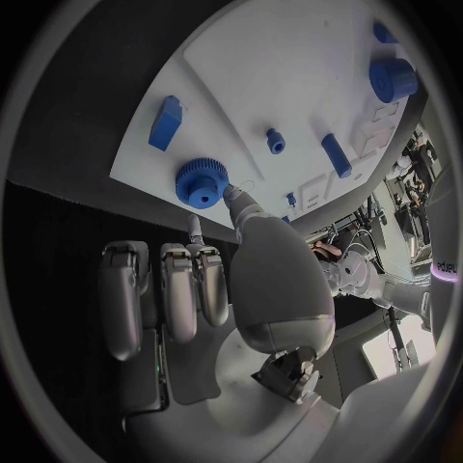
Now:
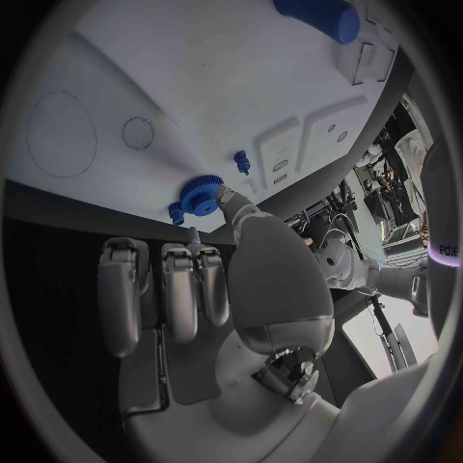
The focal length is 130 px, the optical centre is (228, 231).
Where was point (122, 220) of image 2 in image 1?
[207, 225]
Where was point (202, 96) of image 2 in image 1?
[281, 176]
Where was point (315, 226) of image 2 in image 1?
[344, 239]
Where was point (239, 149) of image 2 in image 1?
[290, 192]
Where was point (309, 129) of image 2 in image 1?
[332, 179]
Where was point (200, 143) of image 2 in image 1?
[272, 190]
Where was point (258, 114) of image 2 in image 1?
[303, 177]
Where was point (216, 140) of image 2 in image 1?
[280, 189]
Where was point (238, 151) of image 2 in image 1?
[289, 193]
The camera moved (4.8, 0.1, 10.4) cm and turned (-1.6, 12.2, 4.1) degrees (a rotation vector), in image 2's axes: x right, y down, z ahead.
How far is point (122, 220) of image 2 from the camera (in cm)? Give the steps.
In image 1: (207, 225)
Lens distortion: too large to triangulate
Depth: about 14.0 cm
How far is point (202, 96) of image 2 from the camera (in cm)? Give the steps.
In image 1: (281, 176)
Lens distortion: too large to triangulate
Depth: about 6.3 cm
